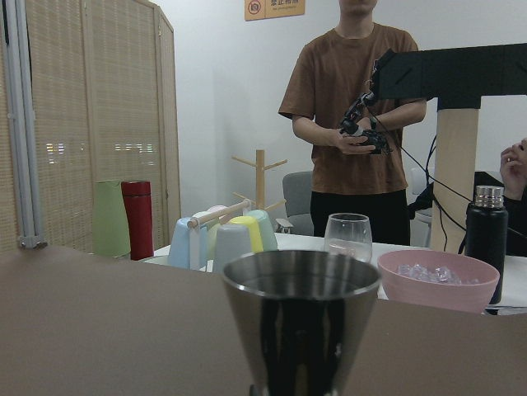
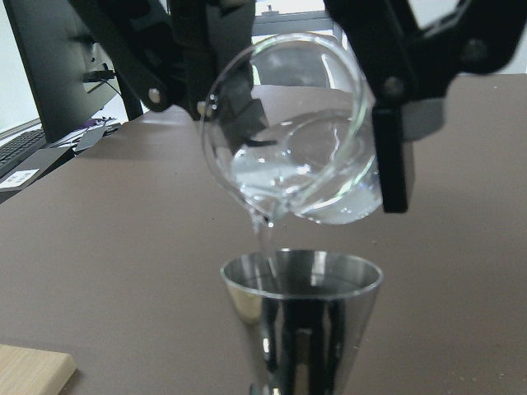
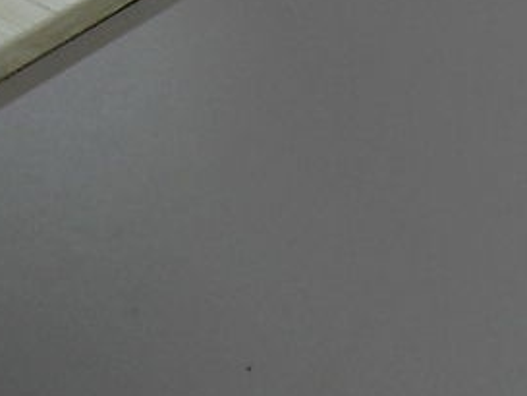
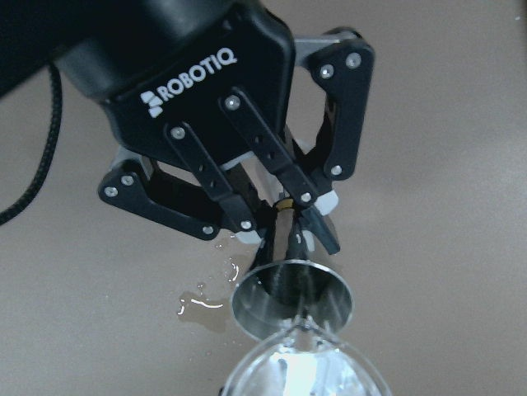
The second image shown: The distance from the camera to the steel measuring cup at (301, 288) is 13.8 centimeters.
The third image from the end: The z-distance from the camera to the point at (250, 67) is 10.9 centimeters.
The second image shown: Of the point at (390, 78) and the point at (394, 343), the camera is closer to the point at (390, 78).
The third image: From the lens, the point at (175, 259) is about 35.7 centimeters away.
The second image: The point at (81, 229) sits 48.9 centimeters from the camera.
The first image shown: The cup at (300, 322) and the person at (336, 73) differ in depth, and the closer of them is the cup.
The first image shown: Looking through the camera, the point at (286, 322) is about 15.1 centimeters away.
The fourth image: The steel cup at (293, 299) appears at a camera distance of 14.6 centimeters.
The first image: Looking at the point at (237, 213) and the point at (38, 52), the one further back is the point at (38, 52).
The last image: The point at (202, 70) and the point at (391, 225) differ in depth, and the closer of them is the point at (202, 70).
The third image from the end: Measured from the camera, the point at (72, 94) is 80.1 centimeters away.
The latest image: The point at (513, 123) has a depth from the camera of 28.3 centimeters.
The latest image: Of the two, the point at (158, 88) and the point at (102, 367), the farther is the point at (102, 367).
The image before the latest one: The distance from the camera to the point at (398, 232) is 35.2 centimeters.
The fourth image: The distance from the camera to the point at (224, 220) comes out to 16.0 centimeters.
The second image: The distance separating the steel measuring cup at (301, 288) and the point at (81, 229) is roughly 42.9 centimeters.
